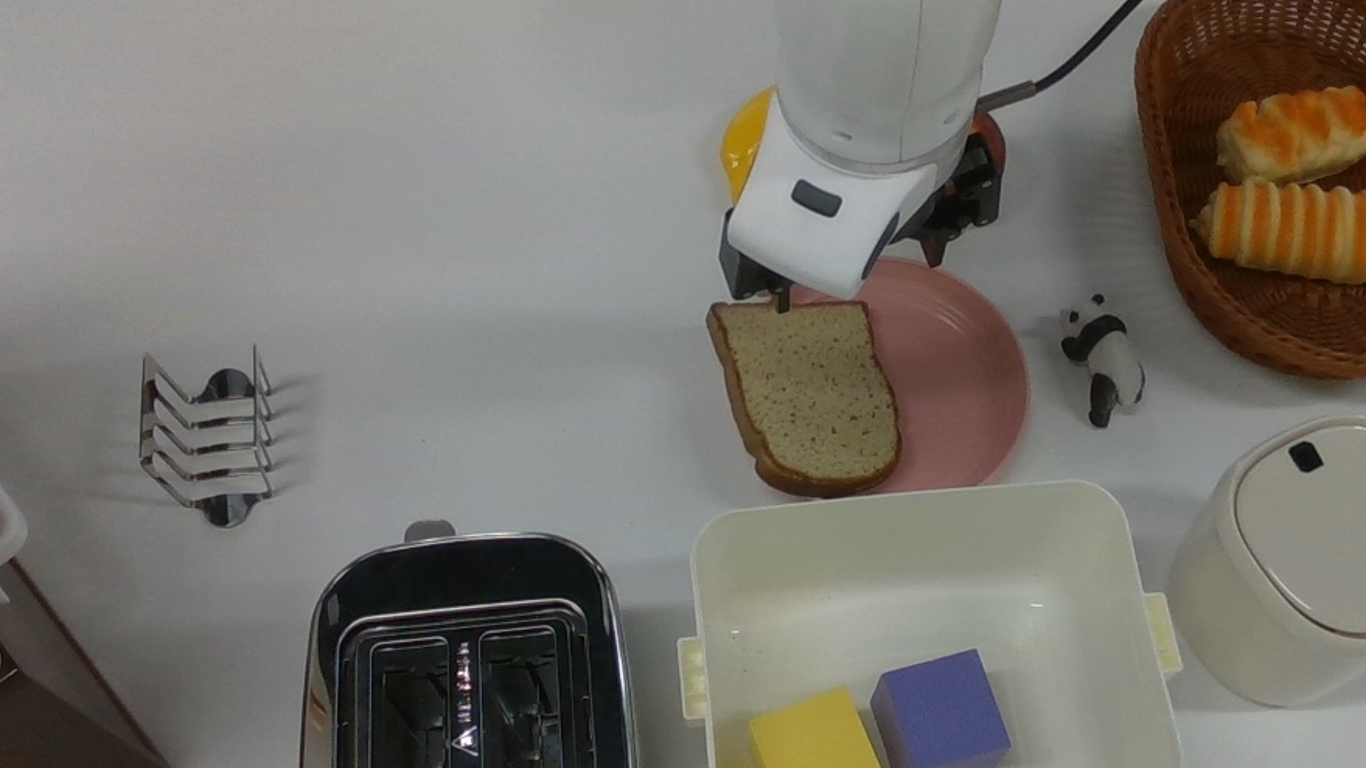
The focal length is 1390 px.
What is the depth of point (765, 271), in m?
0.750
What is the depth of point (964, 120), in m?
0.587
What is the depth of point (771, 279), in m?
0.750
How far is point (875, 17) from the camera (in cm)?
48.6
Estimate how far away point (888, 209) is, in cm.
59.2
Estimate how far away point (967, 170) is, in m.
0.709
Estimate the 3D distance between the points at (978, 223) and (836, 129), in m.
0.206
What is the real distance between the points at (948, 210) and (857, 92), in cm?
23.8
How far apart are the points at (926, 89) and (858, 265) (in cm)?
9.0
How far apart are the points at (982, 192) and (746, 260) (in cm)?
12.8
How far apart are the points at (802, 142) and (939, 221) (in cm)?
16.8
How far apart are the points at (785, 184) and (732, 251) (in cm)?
12.7
